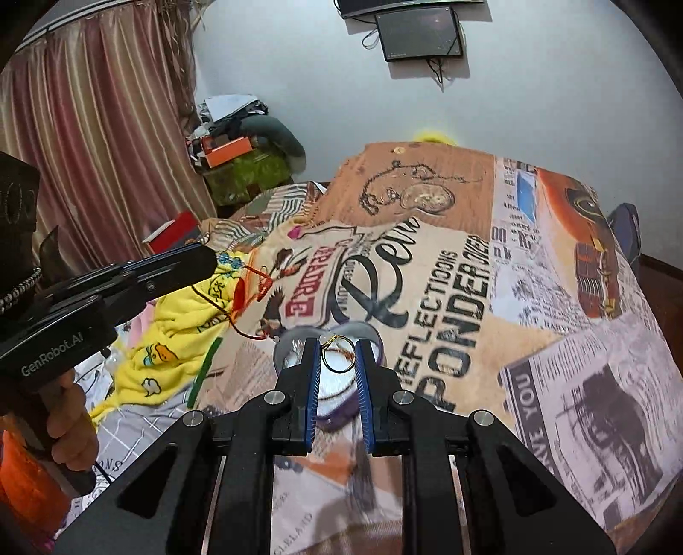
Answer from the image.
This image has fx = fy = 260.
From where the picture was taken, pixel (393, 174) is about 625 millimeters away.
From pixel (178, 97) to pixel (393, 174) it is 1966 millimeters.
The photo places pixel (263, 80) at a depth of 1365 millimeters.
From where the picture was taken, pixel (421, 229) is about 427 millimeters away.
